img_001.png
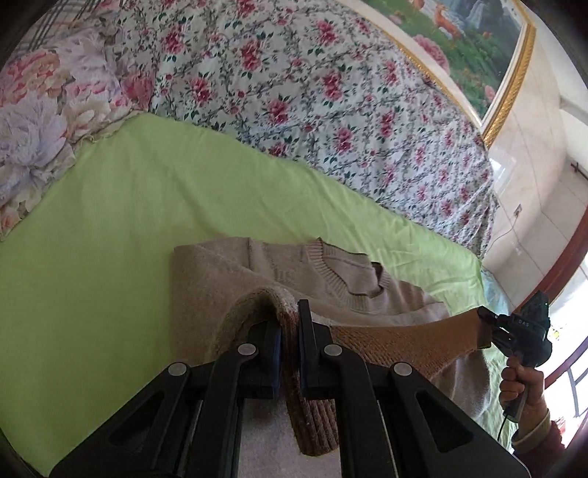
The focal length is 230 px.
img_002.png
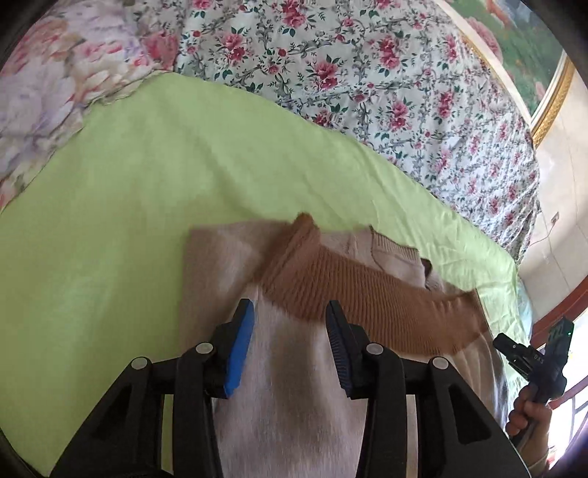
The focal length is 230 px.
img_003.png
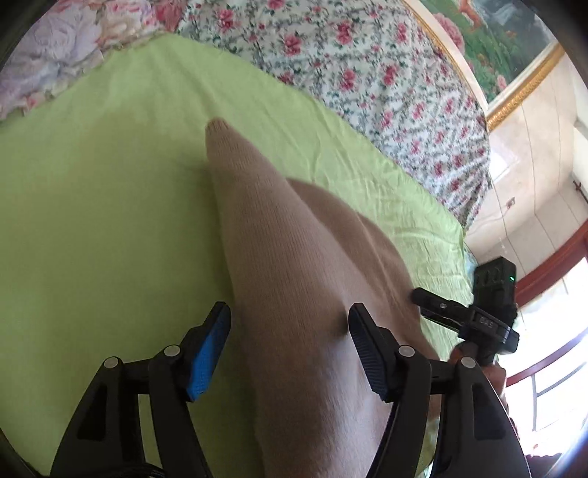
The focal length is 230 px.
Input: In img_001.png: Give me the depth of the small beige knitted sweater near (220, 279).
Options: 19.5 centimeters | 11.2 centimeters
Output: 19.5 centimeters
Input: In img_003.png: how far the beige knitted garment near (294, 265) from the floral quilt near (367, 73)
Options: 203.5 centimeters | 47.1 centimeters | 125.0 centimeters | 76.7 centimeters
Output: 47.1 centimeters
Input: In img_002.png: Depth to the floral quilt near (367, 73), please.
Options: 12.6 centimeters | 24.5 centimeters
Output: 24.5 centimeters
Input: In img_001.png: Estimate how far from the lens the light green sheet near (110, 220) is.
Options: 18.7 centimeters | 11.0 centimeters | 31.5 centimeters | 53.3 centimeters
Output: 18.7 centimeters
